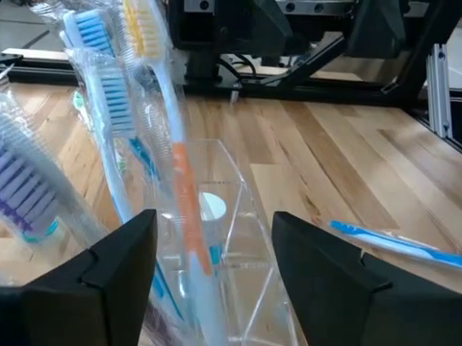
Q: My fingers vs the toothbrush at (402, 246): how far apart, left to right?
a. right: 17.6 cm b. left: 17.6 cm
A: a.
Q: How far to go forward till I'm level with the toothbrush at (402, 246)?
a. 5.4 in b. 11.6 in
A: a.
